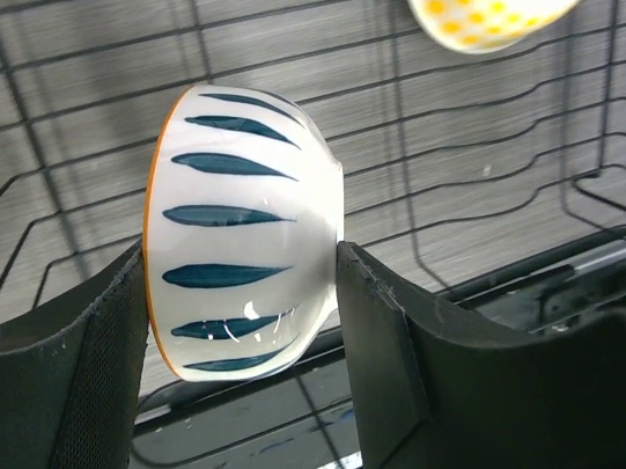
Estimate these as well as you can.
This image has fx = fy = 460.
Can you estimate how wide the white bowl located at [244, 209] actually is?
5.5 cm
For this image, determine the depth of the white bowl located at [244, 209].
12.3 cm
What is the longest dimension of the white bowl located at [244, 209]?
9.0 cm
